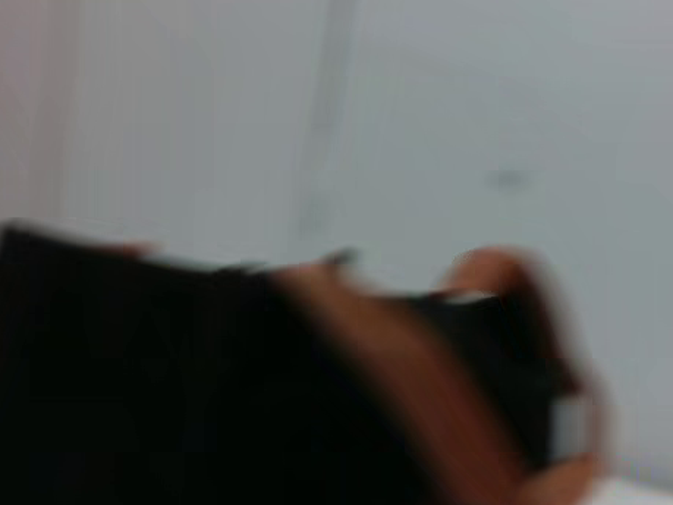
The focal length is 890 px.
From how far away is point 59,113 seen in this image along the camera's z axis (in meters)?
0.55

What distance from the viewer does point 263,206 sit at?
2.693ft

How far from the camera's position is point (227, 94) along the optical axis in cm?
73.4

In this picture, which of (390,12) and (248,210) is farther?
(390,12)

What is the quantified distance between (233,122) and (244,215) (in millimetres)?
86

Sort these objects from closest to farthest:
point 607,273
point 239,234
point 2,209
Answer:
point 2,209 < point 239,234 < point 607,273

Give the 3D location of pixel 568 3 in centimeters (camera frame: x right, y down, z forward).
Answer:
(23.0, -24.8, 90.5)

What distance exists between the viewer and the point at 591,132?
904 mm

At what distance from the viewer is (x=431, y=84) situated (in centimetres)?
93.4

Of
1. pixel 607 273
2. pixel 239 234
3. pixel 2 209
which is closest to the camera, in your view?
pixel 2 209

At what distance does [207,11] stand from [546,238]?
424 millimetres

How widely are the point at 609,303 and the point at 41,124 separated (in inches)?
23.41

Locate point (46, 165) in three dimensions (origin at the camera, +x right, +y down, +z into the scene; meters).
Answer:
(-0.179, -0.054, 0.547)

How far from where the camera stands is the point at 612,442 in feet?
2.97

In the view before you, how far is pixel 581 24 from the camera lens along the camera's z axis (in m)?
0.90

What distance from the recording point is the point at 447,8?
92.9cm

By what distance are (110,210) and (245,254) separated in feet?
0.68

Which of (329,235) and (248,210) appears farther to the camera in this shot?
(329,235)

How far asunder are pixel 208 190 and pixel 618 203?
1.379 ft

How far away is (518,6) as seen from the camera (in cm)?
91.5

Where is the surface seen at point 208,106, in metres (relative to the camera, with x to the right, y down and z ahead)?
(-0.102, -0.117, 0.709)

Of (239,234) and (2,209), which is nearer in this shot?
(2,209)

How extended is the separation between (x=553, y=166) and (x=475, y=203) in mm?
85
